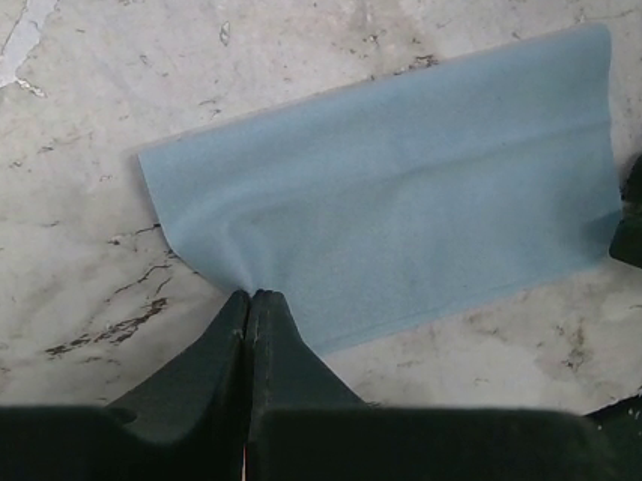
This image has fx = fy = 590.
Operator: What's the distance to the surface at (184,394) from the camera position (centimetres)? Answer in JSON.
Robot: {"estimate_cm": 8.2}
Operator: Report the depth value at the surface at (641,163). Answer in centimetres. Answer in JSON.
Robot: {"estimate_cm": 18.1}
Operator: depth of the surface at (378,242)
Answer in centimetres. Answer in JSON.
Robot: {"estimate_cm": 16.1}
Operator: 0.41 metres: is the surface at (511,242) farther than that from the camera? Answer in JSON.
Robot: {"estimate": false}
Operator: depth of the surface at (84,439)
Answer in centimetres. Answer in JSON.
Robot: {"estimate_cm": 3.2}
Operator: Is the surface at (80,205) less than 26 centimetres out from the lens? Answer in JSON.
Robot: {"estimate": true}
